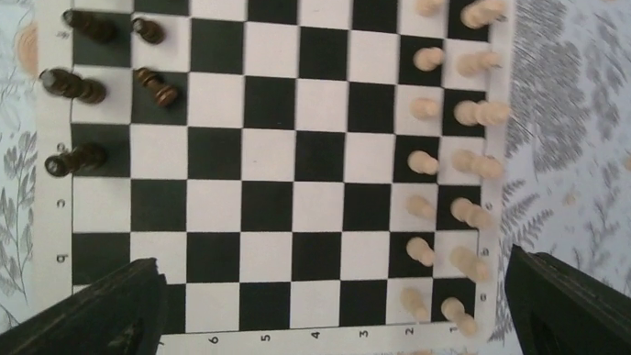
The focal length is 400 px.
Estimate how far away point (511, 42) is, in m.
0.31
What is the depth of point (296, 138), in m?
0.28
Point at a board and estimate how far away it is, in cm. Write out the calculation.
Pixel: (252, 185)
Edges: (38, 130), (504, 136)
Size in pixels = sqrt((504 - 38)**2 + (136 - 130)**2) = 466 px
Real size ~ 33.3 cm
Depth = focal length * real size / size in pixels = 400 * 33.3 / 466 = 28.6 cm
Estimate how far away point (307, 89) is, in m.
0.28
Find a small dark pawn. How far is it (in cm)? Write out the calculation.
Pixel: (165, 93)
Edges: (139, 69), (172, 102)
Size in pixels = sqrt((172 - 139)**2 + (102 - 69)**2) = 47 px
Real size ~ 3.0 cm
Depth = focal length * real size / size in pixels = 400 * 3.0 / 47 = 25.5 cm
